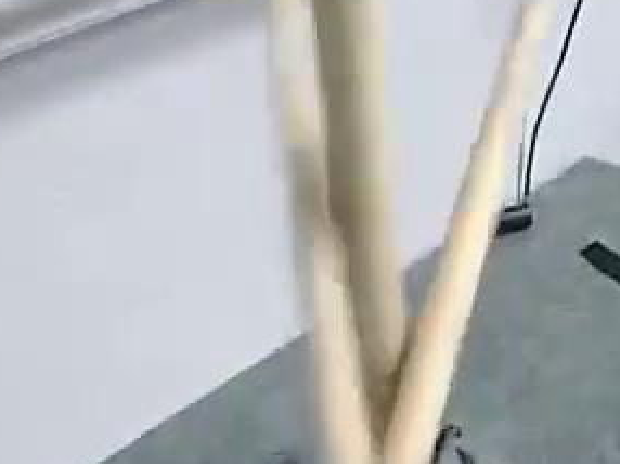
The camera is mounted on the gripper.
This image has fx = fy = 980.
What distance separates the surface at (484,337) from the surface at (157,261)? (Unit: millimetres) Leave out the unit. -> 203
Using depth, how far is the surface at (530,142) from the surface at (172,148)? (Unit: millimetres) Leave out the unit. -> 293
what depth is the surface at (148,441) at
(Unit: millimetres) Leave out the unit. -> 549
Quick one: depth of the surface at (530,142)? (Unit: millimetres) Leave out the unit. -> 690
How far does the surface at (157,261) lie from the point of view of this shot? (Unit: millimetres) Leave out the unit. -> 520
